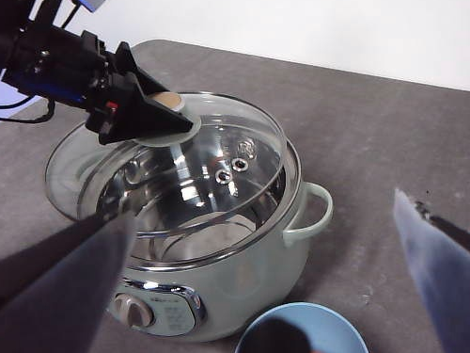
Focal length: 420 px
(1) Should the gripper move to the right or to the left in order to pull away from the pot at (217,194)?
Solution: right
(2) Are the fingers to the right of the lid at (188,181)? Write 1 for yes and 0 for no.
Solution: 1
